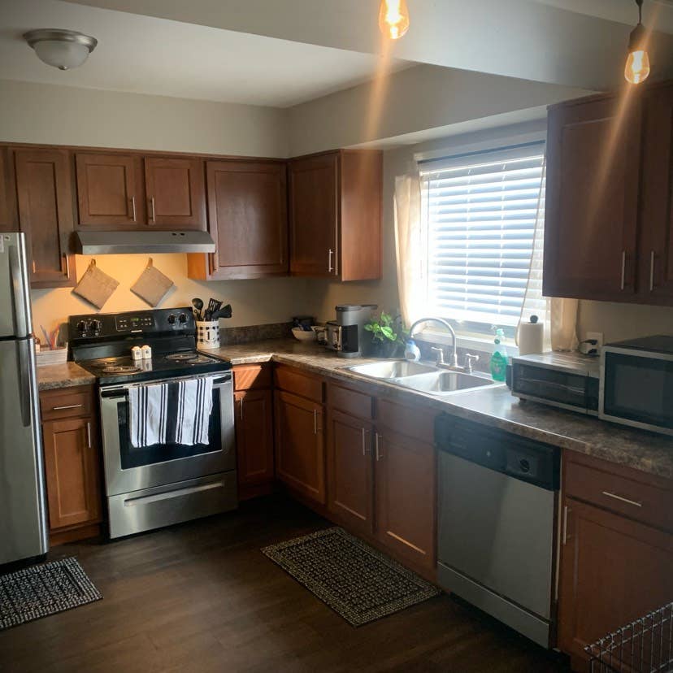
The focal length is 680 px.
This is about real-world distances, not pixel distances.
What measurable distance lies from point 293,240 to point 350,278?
60cm

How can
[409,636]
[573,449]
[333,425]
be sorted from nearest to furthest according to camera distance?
[573,449], [409,636], [333,425]

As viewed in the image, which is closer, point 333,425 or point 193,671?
point 193,671

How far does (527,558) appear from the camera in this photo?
2.52m

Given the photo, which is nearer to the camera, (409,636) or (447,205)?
(409,636)

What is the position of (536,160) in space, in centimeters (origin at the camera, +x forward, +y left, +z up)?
(309, -91, 80)

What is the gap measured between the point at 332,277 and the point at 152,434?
1.38 metres

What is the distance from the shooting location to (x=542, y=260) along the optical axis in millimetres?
2996

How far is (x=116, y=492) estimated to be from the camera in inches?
141

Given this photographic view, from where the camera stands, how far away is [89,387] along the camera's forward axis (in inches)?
137

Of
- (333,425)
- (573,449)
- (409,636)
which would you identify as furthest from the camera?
(333,425)

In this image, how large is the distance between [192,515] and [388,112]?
2.45 meters

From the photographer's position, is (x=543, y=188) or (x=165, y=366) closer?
(x=543, y=188)

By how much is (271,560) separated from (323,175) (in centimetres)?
221

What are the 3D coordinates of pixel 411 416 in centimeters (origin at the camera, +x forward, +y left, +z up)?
(304, -34, -36)

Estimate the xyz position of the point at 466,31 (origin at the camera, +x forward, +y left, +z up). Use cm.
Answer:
(206, -40, 93)

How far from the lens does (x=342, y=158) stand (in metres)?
3.91

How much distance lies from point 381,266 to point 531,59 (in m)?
1.97

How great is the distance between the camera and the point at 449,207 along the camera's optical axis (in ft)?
11.9

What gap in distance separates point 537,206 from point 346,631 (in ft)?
6.59

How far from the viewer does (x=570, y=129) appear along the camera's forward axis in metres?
2.61

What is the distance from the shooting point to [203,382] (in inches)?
146

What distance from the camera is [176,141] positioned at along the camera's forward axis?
4.00 metres
